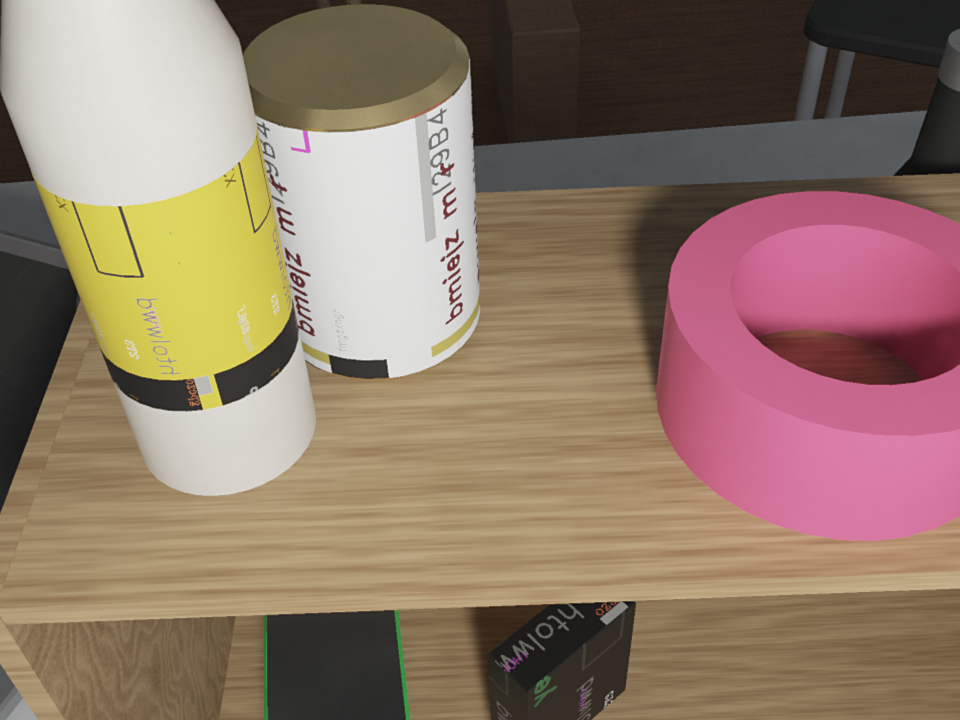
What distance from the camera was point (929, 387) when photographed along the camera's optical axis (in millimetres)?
303

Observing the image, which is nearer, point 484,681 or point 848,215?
point 848,215

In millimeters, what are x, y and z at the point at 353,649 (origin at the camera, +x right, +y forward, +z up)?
(-69, 582, -159)

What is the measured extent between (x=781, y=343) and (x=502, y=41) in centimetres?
187.8

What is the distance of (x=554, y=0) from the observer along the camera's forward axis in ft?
6.669

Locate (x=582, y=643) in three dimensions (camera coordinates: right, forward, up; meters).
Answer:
(0.048, 0.494, -0.132)

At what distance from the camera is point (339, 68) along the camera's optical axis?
1.052ft

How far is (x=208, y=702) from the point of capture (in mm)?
545

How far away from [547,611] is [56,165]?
1.076 ft

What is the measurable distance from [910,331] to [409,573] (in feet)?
0.632

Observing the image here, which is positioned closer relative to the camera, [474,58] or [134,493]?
[134,493]

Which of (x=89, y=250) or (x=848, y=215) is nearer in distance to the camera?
(x=89, y=250)

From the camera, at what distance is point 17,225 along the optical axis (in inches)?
35.52

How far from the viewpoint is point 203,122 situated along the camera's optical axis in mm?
261

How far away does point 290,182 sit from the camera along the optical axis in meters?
0.322

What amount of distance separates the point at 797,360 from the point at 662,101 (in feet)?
6.650

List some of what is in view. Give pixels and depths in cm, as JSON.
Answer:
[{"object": "can", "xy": [371, 184], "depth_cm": 31.8}]

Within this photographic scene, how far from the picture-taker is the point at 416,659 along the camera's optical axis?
0.586 m
